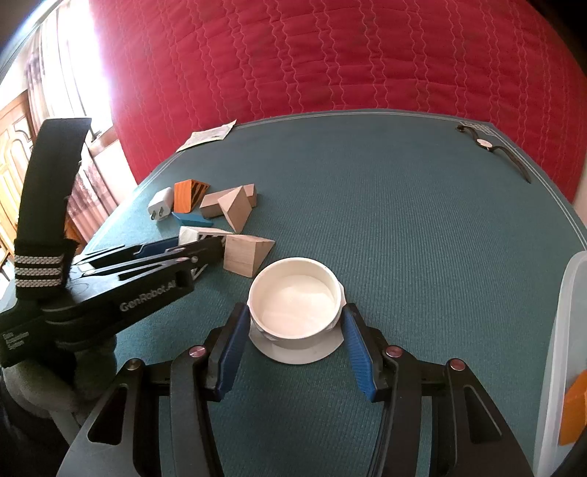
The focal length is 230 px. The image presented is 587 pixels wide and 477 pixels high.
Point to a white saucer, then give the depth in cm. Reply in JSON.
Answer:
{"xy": [296, 353], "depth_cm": 11.5}

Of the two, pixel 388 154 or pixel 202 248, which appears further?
pixel 388 154

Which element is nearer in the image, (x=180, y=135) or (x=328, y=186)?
(x=328, y=186)

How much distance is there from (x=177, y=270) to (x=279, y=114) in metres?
0.51

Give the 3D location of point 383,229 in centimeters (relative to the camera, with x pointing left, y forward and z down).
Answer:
(-7.0, 17.1, -1.7)

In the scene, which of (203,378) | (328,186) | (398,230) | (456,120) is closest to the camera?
(203,378)

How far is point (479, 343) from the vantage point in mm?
93

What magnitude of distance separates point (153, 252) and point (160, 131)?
0.65m

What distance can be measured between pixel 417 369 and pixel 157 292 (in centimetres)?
10.7

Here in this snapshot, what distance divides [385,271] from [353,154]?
0.596 feet

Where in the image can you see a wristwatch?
[492,147]

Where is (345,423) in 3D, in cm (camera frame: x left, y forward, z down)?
(-2.5, 8.7, 8.7)

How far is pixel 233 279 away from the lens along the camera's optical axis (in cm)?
16.6

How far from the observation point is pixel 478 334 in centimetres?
9.7

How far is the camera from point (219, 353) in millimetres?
75

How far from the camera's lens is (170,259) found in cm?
10.5

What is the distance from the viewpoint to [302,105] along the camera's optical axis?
0.45 m

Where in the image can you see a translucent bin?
(561, 349)

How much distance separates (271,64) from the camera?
387mm

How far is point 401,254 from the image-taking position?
15.1cm
